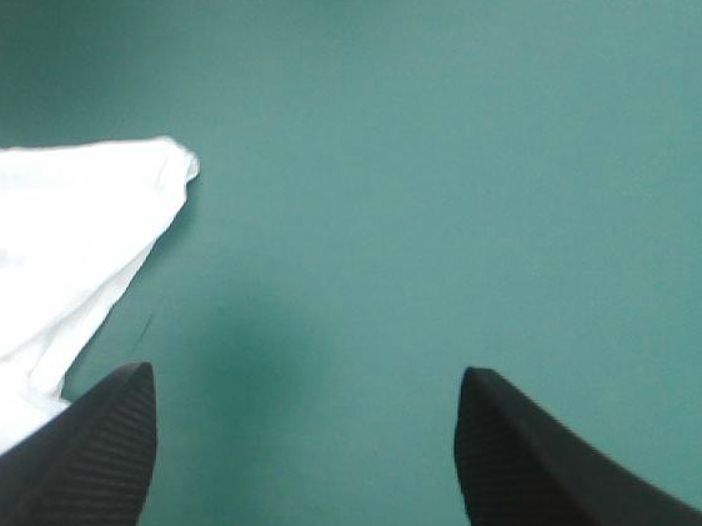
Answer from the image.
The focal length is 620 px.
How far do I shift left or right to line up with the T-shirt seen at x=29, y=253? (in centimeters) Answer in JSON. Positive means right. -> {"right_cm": -14.1}
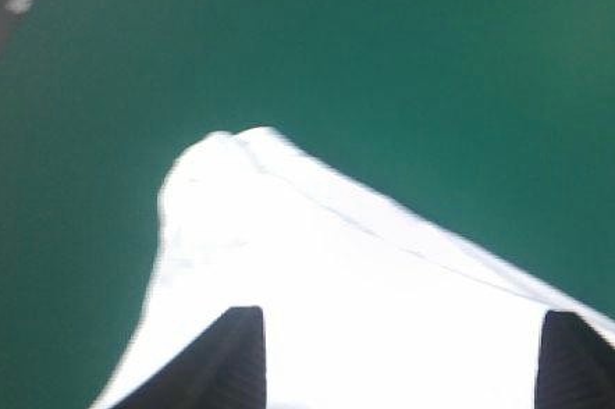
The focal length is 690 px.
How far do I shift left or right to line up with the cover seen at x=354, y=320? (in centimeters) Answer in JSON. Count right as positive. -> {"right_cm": -2.1}
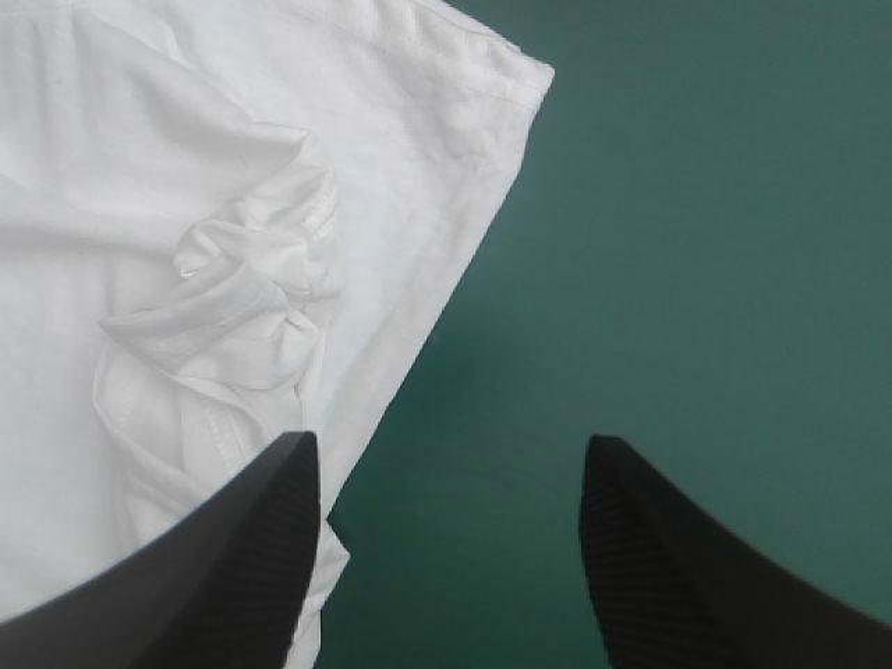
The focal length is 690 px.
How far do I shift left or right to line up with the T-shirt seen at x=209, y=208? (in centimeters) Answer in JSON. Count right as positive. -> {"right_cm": -8.3}
